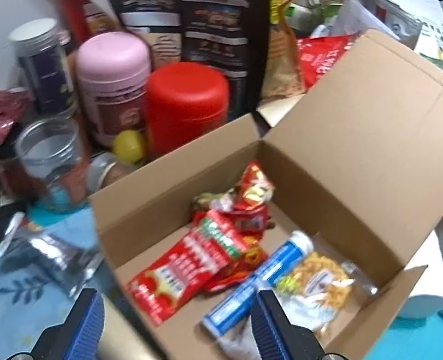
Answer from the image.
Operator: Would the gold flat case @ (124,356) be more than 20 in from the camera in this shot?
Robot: no
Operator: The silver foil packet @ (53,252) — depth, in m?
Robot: 0.334 m, roughly.
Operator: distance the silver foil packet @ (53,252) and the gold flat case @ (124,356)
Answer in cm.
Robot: Roughly 14.3 cm.
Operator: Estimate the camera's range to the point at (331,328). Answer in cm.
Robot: I'd say 34.4 cm.
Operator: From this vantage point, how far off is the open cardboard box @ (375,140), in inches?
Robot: Maybe 14.4 in.
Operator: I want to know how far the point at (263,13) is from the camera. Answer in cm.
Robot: Maybe 35.4 cm.
